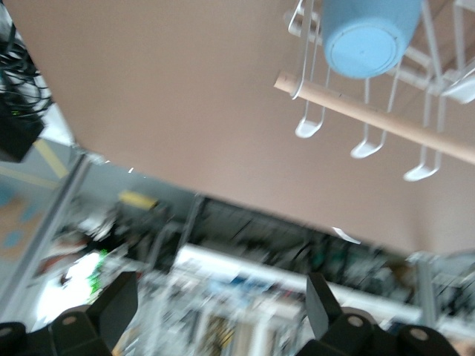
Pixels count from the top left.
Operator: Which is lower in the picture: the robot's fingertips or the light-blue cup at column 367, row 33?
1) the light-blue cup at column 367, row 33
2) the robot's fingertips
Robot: 2)
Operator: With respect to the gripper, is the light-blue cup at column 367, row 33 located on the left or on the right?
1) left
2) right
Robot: 2)
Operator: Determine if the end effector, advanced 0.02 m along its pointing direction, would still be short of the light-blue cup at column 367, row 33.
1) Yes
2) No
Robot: 1)
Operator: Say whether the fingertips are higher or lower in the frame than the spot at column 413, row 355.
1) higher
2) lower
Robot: 1)
